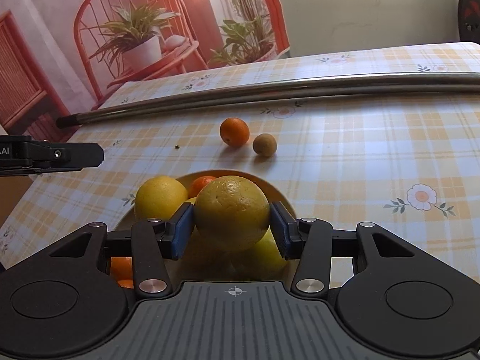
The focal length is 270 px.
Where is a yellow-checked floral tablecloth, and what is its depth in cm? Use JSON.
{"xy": [405, 145], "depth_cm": 24.6}
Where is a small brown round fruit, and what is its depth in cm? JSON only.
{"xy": [264, 144], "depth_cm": 29.9}
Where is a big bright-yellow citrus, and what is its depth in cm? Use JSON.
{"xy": [160, 197], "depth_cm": 23.7}
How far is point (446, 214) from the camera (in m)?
0.173
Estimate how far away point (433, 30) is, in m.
1.035
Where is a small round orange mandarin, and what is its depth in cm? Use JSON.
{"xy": [234, 132], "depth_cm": 32.2}
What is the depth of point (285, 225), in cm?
10.3
